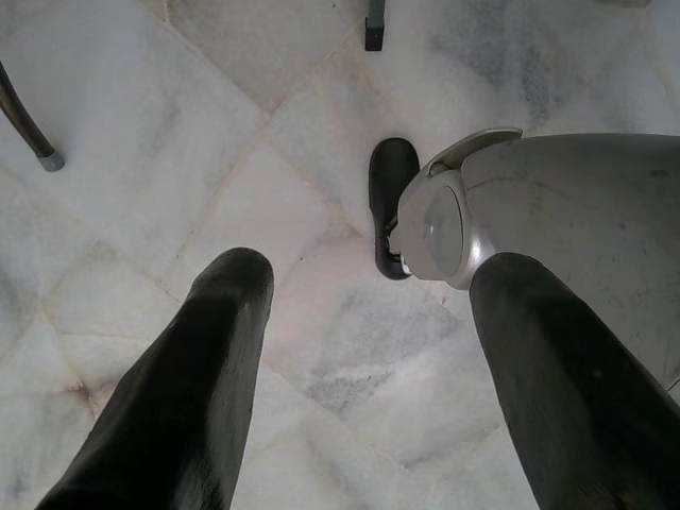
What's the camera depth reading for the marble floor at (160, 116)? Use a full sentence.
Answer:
The distance between the lens and the marble floor at (160, 116) is 0.563 m.
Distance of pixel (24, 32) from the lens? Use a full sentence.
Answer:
The depth of pixel (24, 32) is 0.534 m.
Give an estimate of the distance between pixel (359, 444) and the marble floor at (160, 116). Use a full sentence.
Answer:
As the crow flies, pixel (359, 444) to the marble floor at (160, 116) is 0.565 m.
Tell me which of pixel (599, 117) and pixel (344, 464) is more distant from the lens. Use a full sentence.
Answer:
Between pixel (344, 464) and pixel (599, 117), the one that lies farther from the camera is pixel (344, 464).
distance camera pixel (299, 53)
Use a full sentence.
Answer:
Pixel (299, 53) lies at roughly 0.548 m from the camera.
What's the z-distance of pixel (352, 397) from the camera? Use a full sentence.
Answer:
Pixel (352, 397) has a depth from the camera of 0.662 m.
